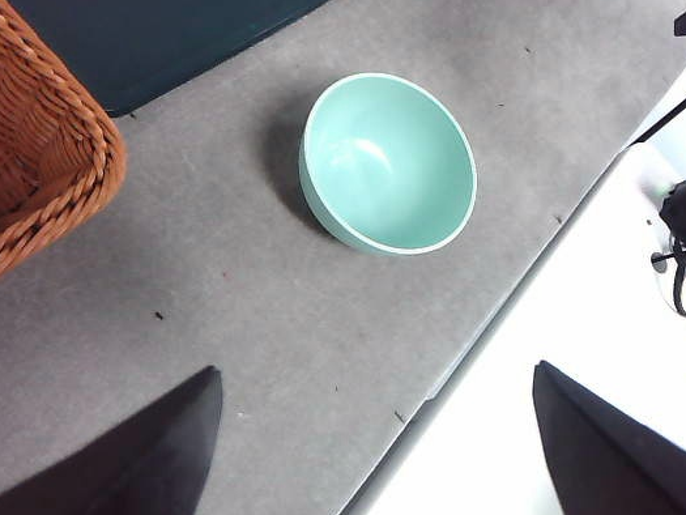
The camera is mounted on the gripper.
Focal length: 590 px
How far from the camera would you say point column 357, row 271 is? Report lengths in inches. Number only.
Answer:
15.5
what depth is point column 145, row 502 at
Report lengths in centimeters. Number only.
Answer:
9.4
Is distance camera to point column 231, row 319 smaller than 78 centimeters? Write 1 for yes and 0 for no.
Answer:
1
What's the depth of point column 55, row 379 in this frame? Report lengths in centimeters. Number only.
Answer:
31.1
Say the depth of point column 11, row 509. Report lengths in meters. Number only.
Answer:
0.078
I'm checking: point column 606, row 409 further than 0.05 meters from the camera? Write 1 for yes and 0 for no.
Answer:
1
